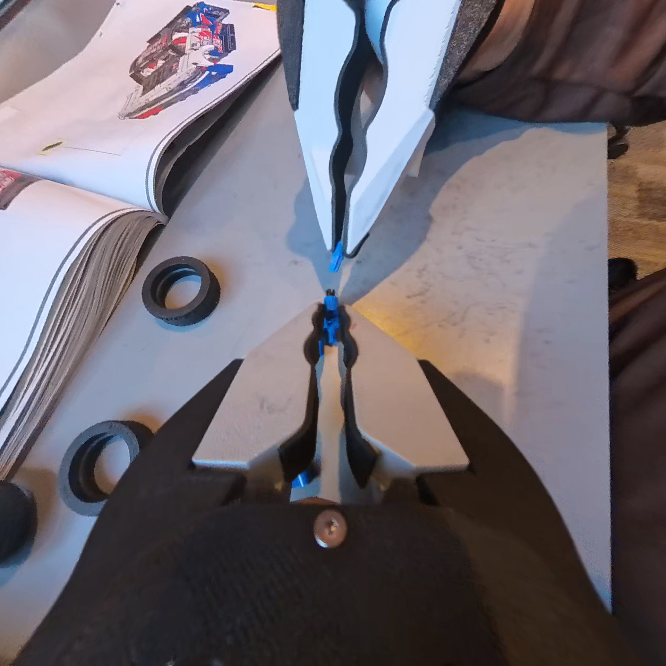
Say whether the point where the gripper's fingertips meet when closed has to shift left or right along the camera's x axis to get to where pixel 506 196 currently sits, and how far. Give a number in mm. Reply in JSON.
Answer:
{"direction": "right", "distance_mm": 117}

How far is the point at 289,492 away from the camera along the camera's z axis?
0.136 m

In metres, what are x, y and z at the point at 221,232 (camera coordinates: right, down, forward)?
(-0.077, -0.070, 0.194)

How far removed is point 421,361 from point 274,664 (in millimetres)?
77

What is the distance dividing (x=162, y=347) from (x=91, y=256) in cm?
6.3

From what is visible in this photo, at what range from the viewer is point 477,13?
0.319 feet

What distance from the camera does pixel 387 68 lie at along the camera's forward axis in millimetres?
111

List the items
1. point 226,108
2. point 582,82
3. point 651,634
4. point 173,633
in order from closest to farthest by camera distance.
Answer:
point 173,633 → point 651,634 → point 582,82 → point 226,108

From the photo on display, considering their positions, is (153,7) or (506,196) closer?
(506,196)

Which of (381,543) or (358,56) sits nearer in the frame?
(381,543)

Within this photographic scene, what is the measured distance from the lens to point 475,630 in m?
0.039

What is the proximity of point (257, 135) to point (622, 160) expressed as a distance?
1.438 meters

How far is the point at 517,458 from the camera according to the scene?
65 millimetres

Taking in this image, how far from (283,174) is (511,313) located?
18.2 centimetres

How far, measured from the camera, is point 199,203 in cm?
20.4

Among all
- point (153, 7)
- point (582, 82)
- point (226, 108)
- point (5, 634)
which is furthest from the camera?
point (153, 7)

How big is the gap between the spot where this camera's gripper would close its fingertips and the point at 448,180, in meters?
0.130

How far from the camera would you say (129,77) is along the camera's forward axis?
248mm

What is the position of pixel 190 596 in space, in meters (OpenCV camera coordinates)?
(-0.022, 0.040, 0.042)

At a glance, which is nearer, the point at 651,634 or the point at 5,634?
the point at 651,634

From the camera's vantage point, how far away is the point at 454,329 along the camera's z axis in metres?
0.162

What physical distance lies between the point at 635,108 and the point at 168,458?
12.64 inches

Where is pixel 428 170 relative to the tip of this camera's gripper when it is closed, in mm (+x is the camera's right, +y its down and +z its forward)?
(69, -101, 47)

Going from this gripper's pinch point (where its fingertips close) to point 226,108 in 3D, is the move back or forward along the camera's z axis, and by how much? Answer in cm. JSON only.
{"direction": "forward", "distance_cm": 6.7}

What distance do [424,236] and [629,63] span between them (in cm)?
15.1

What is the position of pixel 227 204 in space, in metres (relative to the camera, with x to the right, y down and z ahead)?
(-0.076, -0.093, 0.202)

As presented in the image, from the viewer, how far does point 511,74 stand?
0.580 ft
